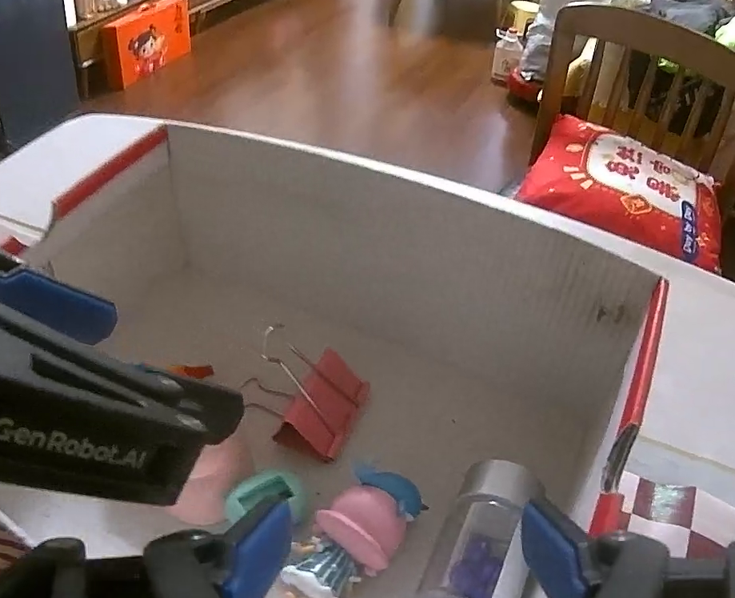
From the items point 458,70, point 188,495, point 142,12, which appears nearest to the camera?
point 188,495

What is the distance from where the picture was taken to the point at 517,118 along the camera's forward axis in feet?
7.506

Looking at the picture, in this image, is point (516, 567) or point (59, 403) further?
point (516, 567)

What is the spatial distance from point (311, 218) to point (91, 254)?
0.120 m

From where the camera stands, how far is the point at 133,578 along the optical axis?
81mm

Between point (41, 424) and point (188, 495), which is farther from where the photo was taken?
point (188, 495)

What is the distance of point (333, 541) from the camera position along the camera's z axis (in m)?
0.233

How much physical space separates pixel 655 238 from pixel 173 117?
1923 millimetres

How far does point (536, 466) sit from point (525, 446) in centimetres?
1.3

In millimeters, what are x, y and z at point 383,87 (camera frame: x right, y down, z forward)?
(57, -904, 2435)

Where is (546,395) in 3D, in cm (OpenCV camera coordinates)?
(9.5, 5.0, 30.4)

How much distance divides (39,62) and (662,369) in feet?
7.948

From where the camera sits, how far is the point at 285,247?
33.5 cm

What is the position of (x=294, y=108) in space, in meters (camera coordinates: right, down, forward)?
(-0.290, -0.750, 2.252)

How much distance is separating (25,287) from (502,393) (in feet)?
0.793

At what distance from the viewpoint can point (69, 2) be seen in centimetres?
205.6

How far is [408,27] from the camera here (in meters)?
3.085

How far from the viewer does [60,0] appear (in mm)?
1944

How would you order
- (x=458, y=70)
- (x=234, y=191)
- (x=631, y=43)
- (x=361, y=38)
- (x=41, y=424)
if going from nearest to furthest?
1. (x=41, y=424)
2. (x=234, y=191)
3. (x=631, y=43)
4. (x=458, y=70)
5. (x=361, y=38)

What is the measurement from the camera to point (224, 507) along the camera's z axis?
0.835 ft

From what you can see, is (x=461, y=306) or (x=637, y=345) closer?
(x=637, y=345)

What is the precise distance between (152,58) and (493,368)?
8.733ft

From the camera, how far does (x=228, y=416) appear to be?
175mm
